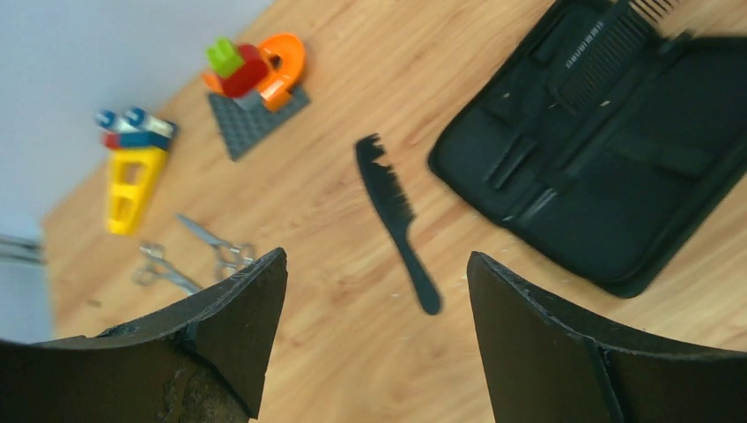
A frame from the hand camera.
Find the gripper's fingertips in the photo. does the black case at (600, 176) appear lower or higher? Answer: Higher.
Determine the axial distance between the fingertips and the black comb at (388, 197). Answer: Approx. 18.0 cm.
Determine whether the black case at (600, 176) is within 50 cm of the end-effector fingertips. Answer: Yep.
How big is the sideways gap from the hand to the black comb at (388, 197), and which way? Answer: Right 0.9 cm.
